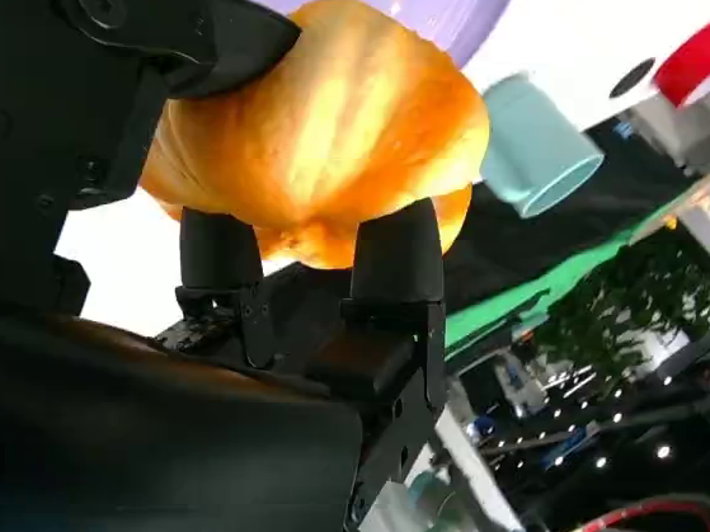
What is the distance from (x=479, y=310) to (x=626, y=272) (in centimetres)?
354.1

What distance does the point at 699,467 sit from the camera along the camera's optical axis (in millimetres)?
4284

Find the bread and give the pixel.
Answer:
(334, 142)

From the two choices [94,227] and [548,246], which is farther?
[548,246]

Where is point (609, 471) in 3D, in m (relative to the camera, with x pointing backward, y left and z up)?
(-4.973, -2.640, -2.144)

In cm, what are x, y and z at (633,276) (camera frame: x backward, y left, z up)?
(-382.5, -218.8, -8.0)

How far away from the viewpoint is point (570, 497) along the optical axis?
5273mm

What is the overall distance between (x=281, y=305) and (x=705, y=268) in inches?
147.76

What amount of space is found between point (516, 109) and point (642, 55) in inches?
9.21

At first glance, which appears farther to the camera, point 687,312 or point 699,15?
point 687,312

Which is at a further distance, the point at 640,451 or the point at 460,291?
the point at 640,451

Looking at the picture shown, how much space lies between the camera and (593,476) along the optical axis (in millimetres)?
5098

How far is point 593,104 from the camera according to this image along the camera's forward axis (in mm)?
567

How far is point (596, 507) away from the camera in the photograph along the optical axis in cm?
511.6

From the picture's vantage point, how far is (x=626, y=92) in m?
0.589

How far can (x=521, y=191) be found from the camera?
1.246ft

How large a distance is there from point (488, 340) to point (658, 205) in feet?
1.812

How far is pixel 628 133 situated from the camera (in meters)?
1.000
